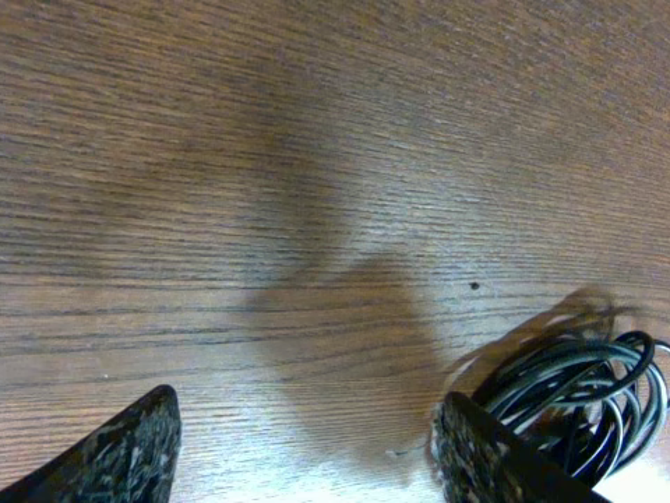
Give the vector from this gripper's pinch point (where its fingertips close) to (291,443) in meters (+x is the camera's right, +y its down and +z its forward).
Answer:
(-0.011, 0.033, 0.062)

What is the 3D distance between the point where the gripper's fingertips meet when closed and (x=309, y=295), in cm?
4.1

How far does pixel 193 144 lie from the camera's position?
9.9cm

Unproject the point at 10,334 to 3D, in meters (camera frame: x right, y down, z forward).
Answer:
(-0.075, 0.019, 0.100)

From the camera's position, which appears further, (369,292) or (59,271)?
(369,292)

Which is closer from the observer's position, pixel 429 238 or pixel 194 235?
pixel 194 235

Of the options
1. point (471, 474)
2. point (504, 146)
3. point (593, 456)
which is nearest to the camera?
point (471, 474)

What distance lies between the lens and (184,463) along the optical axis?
0.462 feet

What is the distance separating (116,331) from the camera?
111 millimetres

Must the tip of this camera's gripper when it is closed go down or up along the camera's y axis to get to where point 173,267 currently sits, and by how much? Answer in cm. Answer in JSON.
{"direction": "up", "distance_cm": 3.0}

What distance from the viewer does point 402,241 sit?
13.6 cm

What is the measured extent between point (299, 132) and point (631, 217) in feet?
0.468

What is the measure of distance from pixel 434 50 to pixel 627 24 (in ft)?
0.217

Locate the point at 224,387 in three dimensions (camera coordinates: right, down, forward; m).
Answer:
(-0.033, 0.040, 0.133)

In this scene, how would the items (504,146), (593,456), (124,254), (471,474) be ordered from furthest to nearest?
(593,456) → (504,146) → (124,254) → (471,474)

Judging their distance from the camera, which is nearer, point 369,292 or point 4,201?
point 4,201

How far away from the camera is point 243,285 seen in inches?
4.73

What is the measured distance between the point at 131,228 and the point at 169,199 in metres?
0.011

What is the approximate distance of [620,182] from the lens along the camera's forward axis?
6.50 inches

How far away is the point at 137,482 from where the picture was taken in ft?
0.232

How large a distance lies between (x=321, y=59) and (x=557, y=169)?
90 millimetres

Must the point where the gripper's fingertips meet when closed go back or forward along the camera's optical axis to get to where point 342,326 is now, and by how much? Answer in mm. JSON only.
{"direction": "forward", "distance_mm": 46}

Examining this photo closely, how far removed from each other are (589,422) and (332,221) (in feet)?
0.580

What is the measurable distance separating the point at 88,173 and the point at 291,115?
0.046m

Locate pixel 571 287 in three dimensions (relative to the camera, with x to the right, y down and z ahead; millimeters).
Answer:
(94, 14, 183)

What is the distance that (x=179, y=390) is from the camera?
0.127m

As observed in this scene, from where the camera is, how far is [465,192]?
0.137 m
